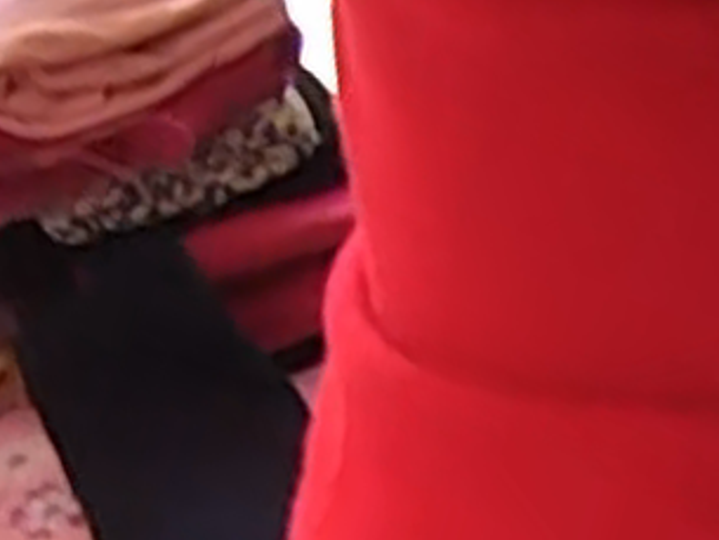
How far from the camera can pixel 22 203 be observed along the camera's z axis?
3.304ft

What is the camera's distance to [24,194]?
100.2 cm

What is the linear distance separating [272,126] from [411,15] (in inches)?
30.22

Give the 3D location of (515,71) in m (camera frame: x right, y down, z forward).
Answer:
(0.022, -0.028, 0.261)

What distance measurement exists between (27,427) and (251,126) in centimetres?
21.0

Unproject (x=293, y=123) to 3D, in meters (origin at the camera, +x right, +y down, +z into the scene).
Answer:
(-0.038, -0.083, 1.040)

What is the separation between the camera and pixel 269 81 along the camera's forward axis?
102.1 cm

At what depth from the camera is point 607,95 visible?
0.860ft

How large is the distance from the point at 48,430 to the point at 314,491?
710 millimetres

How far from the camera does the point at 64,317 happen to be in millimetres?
1018

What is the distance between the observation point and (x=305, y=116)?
1047mm

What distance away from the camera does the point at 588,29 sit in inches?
10.09

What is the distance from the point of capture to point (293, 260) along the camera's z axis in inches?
39.48

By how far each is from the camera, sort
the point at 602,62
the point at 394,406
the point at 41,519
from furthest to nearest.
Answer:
the point at 41,519 → the point at 394,406 → the point at 602,62

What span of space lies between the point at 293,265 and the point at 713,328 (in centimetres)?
73.1

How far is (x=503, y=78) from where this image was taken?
0.26 meters

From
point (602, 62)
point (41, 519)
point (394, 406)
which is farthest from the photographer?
point (41, 519)

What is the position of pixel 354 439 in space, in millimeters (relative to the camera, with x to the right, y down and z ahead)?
(-1, 28, 300)

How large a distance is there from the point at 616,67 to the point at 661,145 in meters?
0.01

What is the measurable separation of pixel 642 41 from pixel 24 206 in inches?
30.87

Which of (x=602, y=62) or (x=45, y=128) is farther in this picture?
(x=45, y=128)
